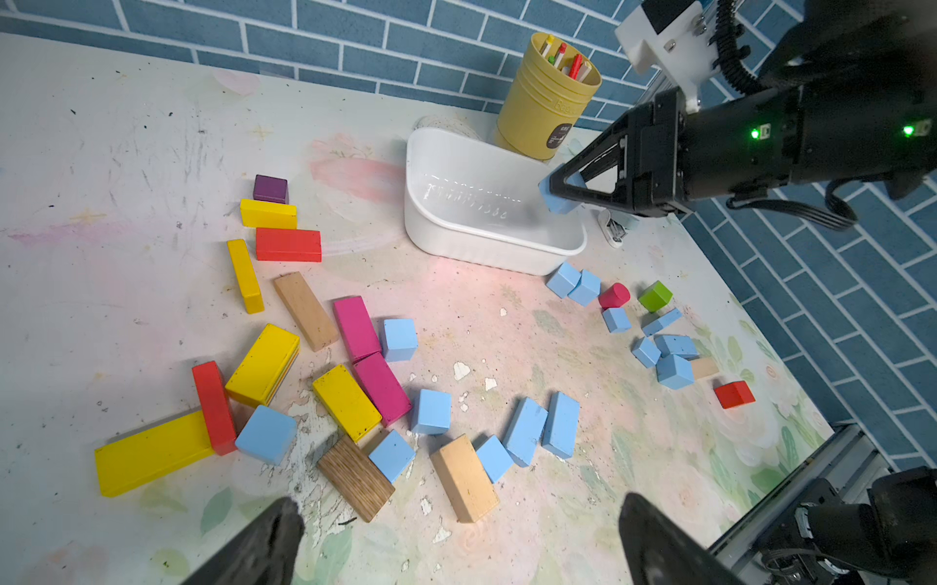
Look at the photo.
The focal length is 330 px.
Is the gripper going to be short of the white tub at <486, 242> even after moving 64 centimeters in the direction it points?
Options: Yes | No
No
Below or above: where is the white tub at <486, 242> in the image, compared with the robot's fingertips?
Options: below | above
above
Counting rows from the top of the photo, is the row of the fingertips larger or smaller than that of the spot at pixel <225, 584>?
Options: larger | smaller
smaller
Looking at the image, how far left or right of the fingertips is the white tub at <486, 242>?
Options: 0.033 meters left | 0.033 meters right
0.033 meters right
